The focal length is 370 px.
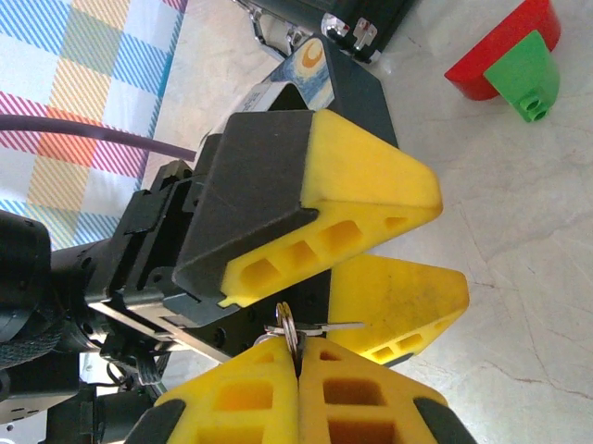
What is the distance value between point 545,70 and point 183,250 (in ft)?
0.695

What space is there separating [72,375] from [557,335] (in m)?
0.259

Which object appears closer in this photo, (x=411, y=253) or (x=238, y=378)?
(x=238, y=378)

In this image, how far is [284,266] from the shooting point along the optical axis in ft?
0.308

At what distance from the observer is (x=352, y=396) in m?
0.072

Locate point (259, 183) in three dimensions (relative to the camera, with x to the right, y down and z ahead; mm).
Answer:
(-8, -10, 90)

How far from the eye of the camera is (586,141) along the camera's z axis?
19.8cm

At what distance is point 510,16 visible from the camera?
0.680ft

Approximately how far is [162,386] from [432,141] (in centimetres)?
47.0

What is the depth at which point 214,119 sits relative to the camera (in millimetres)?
513

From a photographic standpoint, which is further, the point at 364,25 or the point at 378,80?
the point at 378,80

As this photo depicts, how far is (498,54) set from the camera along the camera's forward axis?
0.685 ft

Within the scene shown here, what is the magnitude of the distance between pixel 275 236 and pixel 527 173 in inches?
7.86

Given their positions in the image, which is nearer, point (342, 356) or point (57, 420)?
point (342, 356)

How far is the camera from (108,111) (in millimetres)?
694

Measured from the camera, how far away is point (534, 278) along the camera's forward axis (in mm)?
206

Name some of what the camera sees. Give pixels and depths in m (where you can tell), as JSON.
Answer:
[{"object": "pale marbled desk", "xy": [518, 230], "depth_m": 0.216}, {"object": "tiny silvery metal key", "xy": [293, 326]}]

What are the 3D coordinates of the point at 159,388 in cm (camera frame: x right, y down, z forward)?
(-18.6, 23.2, 50.8)
